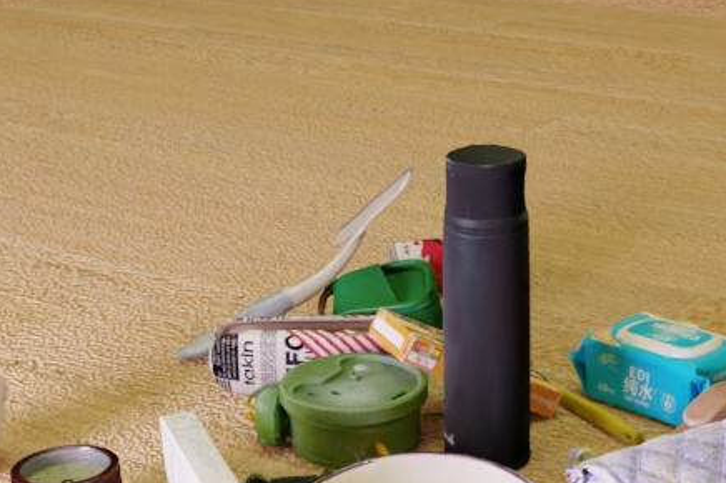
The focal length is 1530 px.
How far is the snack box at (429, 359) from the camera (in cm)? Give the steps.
Opposite edges: (370, 324), (560, 403)
True span across the line of sight ≈ 16.8 cm
Span in pixels = √((560 - 370)² + (403 - 324)²) = 206 px
Depth = focal length · true span / span in pixels = 1530 · 16.8 / 206 = 124.8 cm
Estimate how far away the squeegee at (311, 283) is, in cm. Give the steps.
Opposite edges: (179, 360), (412, 173)
True span across the line of sight ≈ 27.7 cm
Span in pixels = √((412 - 179)² + (360 - 173)²) = 299 px
Depth = focal length · true span / span in pixels = 1530 · 27.7 / 299 = 141.7 cm
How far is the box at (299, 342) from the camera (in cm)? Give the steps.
Opposite edges: (210, 368), (373, 318)
True span across the line of sight ≈ 14.7 cm
Span in pixels = √((373 - 210)² + (368 - 318)²) = 170 px
Depth = focal length · true span / span in pixels = 1530 · 14.7 / 170 = 132.3 cm
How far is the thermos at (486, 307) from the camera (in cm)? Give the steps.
Opposite edges: (488, 144), (488, 461)
True span across the line of sight ≈ 24.0 cm
Span in pixels = 461 - 144 = 317 px
Depth = focal length · true span / span in pixels = 1530 · 24.0 / 317 = 115.8 cm
